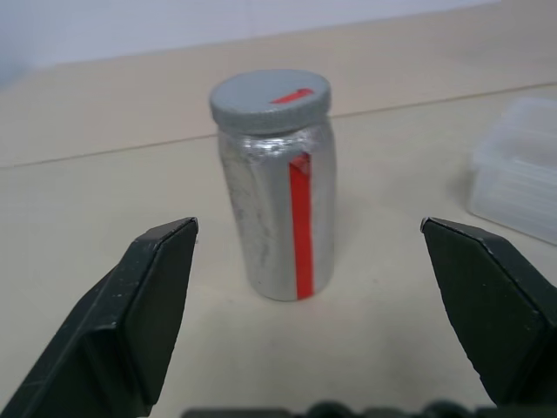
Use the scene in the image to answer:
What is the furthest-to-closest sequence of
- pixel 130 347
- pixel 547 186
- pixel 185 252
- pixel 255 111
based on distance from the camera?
1. pixel 547 186
2. pixel 255 111
3. pixel 185 252
4. pixel 130 347

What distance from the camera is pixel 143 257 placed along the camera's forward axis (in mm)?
71

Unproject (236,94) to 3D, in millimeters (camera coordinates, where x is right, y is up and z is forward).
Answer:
(-18, 49, 142)

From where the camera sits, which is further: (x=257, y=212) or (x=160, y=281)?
(x=257, y=212)

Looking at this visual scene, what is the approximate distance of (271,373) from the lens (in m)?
0.148

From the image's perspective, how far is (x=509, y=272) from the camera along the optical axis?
0.069 metres

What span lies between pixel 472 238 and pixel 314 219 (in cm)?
8.6

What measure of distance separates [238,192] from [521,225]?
0.174 meters

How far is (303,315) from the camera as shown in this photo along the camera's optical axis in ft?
0.564

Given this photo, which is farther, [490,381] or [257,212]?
[257,212]

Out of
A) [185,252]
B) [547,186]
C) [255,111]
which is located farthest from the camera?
[547,186]

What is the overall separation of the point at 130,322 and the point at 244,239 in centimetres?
10.9

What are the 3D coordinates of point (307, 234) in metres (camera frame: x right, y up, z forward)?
(0.014, -0.011, 0.163)

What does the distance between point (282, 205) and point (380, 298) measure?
0.237ft

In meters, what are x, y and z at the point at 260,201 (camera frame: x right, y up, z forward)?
(-0.008, 0.004, 0.148)

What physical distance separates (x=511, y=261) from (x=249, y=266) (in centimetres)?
12.8

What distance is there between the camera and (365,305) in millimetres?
171

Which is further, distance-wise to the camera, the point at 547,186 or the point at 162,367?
the point at 547,186

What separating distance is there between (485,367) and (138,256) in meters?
0.079

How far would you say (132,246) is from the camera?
7.5 cm

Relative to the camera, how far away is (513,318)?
0.217 feet

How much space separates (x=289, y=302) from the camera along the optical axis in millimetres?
179

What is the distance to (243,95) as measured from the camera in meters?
0.140
